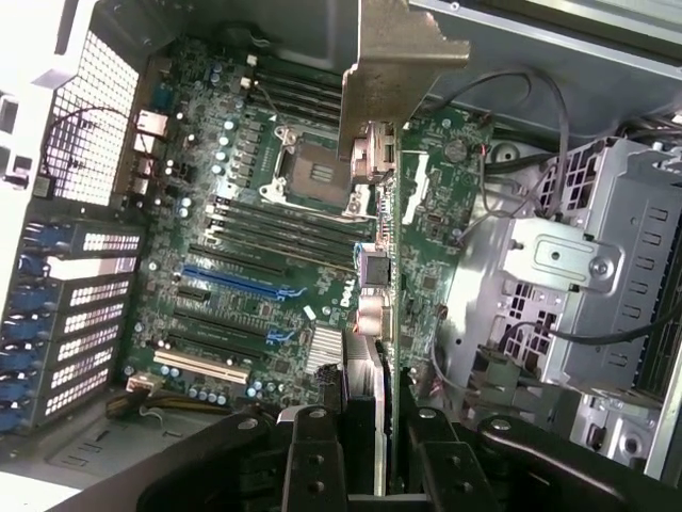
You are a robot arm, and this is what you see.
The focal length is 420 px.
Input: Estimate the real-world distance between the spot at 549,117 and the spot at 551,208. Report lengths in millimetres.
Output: 95 mm
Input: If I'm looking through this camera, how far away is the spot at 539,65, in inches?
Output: 11.2 in
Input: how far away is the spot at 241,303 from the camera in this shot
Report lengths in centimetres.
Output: 38.8 cm
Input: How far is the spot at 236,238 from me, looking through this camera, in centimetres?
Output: 38.4 cm
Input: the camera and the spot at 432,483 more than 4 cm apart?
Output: Yes
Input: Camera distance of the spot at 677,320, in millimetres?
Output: 309 mm
